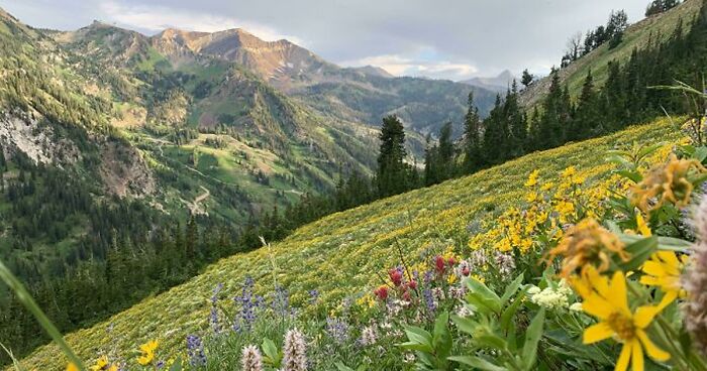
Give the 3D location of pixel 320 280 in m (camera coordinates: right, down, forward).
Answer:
(-1.24, 3.60, 17.61)

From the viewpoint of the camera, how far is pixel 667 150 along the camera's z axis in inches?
145

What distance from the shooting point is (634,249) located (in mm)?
835

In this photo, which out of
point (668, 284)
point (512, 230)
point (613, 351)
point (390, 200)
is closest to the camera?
point (668, 284)

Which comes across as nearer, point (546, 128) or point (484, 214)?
point (484, 214)

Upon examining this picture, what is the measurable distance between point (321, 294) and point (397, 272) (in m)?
10.5

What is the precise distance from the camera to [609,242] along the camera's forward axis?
79 cm

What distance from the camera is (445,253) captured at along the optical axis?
24.4ft

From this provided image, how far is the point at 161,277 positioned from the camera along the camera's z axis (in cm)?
6350

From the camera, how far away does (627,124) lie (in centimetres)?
4075

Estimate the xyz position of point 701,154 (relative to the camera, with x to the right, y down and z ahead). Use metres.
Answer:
(1.64, -0.15, 2.20)

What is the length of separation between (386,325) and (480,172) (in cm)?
3148

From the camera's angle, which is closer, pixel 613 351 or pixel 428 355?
pixel 613 351

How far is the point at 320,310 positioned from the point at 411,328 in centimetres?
842

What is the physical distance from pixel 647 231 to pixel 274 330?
3954mm

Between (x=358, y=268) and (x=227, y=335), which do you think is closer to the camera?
(x=227, y=335)

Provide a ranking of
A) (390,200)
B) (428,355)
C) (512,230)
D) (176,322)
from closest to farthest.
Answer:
(428,355) < (512,230) < (176,322) < (390,200)

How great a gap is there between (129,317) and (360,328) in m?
31.1

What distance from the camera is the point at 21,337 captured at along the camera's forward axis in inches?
3091

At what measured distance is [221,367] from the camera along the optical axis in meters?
4.08

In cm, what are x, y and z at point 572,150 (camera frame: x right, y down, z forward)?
(1276, -203, 2722)

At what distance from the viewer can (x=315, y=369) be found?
356cm

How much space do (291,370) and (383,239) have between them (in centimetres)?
1773
